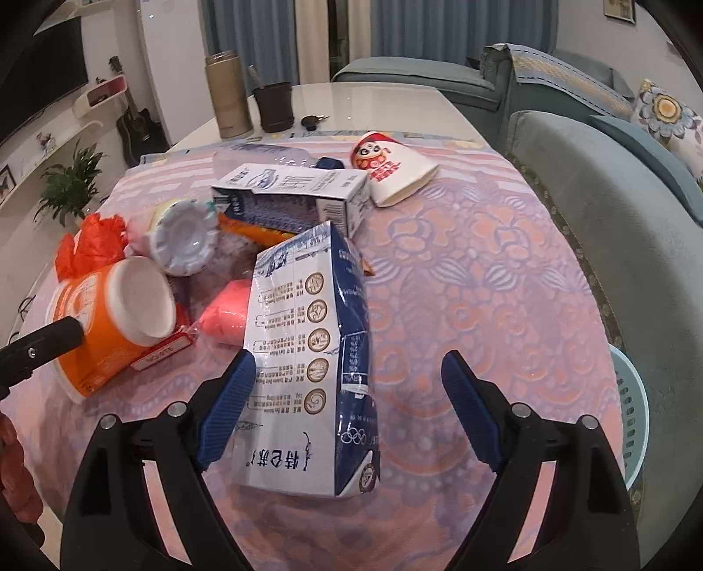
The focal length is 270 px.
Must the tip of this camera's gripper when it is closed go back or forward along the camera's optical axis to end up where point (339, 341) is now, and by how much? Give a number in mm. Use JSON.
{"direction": "back", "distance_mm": 23}

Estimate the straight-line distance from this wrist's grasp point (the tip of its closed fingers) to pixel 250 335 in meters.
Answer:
0.053

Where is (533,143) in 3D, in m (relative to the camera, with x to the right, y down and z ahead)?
(0.593, -0.460, 0.642)

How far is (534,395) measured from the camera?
0.422 feet

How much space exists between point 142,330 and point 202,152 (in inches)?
16.58

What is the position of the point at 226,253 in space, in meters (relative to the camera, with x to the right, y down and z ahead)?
(-0.110, -0.028, 0.220)

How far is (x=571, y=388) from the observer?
0.125 metres

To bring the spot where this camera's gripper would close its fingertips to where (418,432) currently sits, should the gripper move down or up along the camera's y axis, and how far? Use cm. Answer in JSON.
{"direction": "down", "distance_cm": 4.2}

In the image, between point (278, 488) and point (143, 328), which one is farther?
point (143, 328)

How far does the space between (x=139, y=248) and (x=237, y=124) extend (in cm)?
39.7

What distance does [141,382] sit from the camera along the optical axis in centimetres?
14.2

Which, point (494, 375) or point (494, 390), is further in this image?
point (494, 375)

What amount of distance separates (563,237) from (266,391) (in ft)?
0.958

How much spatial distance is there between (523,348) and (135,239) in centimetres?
27.5

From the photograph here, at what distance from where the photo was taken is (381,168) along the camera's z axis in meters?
0.243

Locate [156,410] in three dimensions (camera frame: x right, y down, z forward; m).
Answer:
(-0.128, 0.083, 0.130)

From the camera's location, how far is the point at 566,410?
118mm

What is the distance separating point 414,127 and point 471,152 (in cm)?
14.5

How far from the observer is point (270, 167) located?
9.02 inches

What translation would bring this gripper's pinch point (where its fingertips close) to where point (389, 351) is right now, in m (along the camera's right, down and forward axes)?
(0.022, 0.003, 0.030)

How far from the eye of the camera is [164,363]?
15.3cm

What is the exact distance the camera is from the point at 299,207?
0.193 meters

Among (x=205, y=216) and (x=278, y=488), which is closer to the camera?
(x=278, y=488)

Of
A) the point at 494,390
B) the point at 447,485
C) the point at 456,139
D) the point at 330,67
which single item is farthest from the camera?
the point at 330,67

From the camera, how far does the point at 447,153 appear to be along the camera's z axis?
32.5 cm

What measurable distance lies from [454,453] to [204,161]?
0.483 meters

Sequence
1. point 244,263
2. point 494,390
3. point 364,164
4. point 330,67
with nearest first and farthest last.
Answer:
point 494,390 → point 244,263 → point 364,164 → point 330,67
